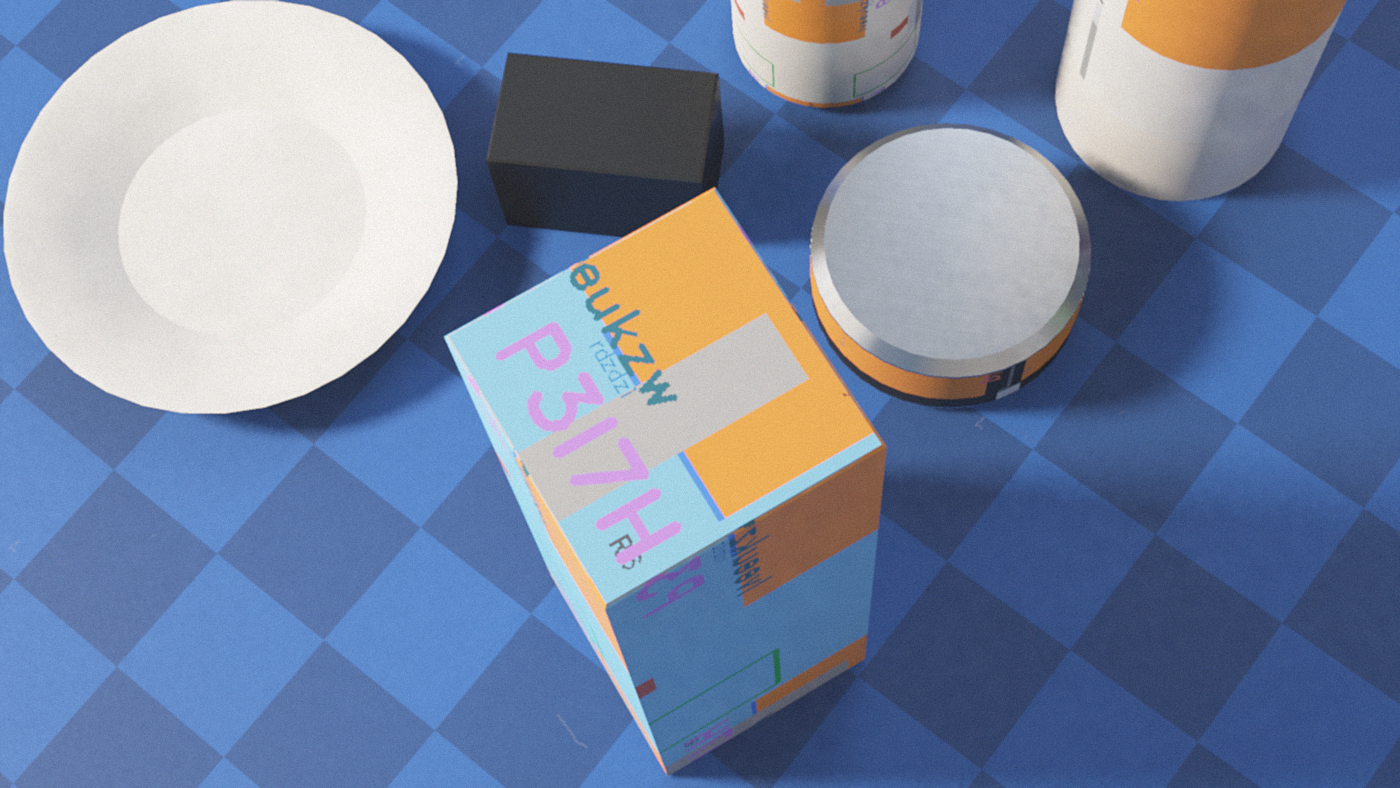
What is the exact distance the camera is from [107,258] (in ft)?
2.173

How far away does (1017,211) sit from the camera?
0.620 meters

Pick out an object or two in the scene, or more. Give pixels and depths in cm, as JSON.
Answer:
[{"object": "can", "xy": [948, 264], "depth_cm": 61.5}]

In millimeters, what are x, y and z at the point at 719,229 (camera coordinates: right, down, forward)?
(4, -36, 446)

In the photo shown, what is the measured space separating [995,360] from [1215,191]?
0.350 ft

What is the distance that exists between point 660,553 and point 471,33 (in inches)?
12.59

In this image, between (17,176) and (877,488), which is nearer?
(877,488)

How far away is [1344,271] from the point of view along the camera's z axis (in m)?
0.645

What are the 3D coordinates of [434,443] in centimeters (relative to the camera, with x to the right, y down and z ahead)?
(-8.3, 1.6, 64.0)

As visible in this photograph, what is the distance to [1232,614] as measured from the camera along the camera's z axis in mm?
608

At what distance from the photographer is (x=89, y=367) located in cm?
63.5

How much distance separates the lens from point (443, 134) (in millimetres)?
657

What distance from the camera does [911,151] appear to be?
24.75 inches

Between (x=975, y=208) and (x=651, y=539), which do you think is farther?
(x=975, y=208)

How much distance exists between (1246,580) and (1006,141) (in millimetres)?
152

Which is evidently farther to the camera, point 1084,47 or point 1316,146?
point 1316,146

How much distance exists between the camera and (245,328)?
0.653 meters

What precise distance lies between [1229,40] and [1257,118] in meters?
0.054
